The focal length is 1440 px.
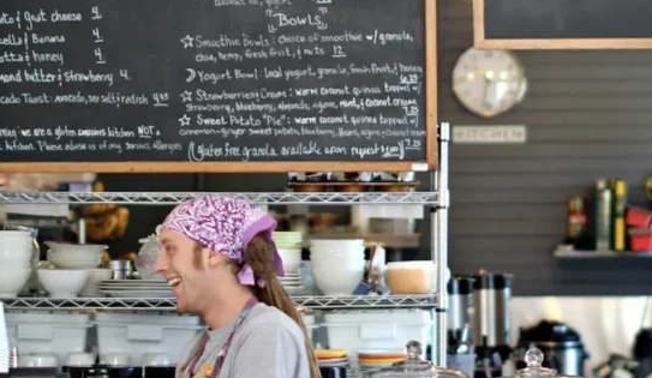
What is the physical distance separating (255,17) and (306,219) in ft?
14.2

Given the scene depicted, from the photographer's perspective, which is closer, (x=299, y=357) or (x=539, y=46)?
(x=299, y=357)

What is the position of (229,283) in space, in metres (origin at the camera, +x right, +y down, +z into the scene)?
(-0.22, 0.22, 3.31)

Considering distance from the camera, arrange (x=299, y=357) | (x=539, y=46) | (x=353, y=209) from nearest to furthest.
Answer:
(x=299, y=357)
(x=539, y=46)
(x=353, y=209)

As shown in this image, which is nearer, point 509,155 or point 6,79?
point 6,79

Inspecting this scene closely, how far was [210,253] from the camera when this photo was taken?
330cm

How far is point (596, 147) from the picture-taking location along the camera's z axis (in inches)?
338

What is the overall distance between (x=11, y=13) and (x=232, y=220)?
1.44 m

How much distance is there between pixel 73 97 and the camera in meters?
4.39

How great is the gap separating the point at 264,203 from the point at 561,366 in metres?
2.71

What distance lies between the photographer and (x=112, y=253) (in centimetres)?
892

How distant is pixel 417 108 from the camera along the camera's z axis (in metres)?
4.35

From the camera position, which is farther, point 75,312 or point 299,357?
point 75,312

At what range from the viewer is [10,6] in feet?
14.4

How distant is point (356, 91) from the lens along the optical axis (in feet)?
14.3

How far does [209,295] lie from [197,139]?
1.14 meters

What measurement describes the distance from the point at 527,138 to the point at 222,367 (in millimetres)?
5623

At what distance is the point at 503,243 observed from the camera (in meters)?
8.67

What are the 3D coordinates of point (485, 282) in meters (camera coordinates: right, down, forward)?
(0.81, 0.48, 7.29)

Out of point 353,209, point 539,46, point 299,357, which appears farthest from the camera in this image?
point 353,209

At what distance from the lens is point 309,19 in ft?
14.3

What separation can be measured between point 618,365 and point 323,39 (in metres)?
4.06

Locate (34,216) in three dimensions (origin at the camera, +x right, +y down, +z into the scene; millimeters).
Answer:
(-1558, 146, 7836)
